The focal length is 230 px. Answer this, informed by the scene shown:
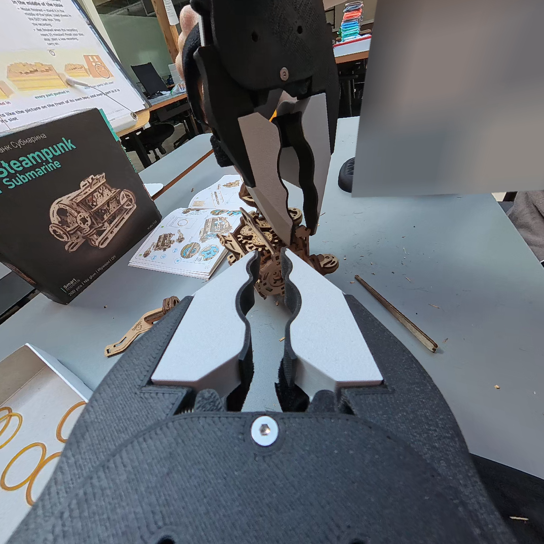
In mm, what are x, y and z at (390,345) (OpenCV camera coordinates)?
(38, 24, 74)

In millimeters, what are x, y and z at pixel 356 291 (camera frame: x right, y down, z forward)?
(87, 20, 233)

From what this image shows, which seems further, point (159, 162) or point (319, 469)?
point (159, 162)

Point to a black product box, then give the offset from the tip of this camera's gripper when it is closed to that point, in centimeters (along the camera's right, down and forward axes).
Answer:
(67, 206), offset (-24.5, -6.5, 12.2)

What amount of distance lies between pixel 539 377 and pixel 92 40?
2.396 ft

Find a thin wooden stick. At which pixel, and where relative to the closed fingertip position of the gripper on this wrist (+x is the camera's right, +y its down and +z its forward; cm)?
(394, 313), offset (11.1, 5.2, 5.2)

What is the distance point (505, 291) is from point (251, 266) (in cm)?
23.9

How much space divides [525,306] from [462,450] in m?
0.225

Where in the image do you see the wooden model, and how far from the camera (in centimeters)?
(266, 244), 19.9 centimeters

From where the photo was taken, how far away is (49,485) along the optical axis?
4.6 cm

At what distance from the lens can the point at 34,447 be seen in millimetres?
177

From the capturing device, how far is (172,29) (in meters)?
3.445

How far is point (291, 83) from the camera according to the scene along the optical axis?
139 millimetres

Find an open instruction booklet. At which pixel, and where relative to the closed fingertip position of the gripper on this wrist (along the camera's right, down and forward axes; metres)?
[182,247], offset (-0.128, -0.021, 0.176)

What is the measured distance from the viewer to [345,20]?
247.5cm

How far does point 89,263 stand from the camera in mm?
308

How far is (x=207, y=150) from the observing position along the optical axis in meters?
0.691

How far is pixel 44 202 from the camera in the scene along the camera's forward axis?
25.5cm

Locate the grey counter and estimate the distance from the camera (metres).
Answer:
(412, 265), 0.247 metres

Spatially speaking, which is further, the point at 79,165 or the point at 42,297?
the point at 42,297

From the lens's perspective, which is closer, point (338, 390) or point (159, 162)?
point (338, 390)

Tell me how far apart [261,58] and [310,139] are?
5.4 centimetres
